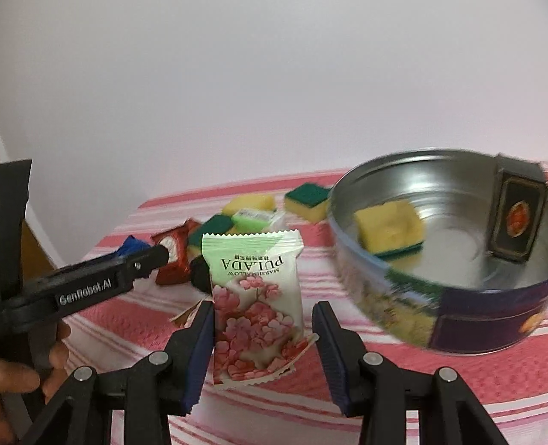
At what distance from the camera does the round tin at (474, 312) appear (cm)? Leave out the unit. -> 12.3
Report the depth value at the point at (431, 264). Report lengths in cm. Leave out the unit. -> 22.5
In this image, is the point at (473, 131) over 60 centimetres away from the camera? -> no
how far away is the yellow sponge at (386, 225) from the camera in this shot
Report lengths in cm. Leave out the unit. -> 24.8
Need the closer of the point at (419, 240) and the point at (375, 103) to the camera. -> point at (419, 240)
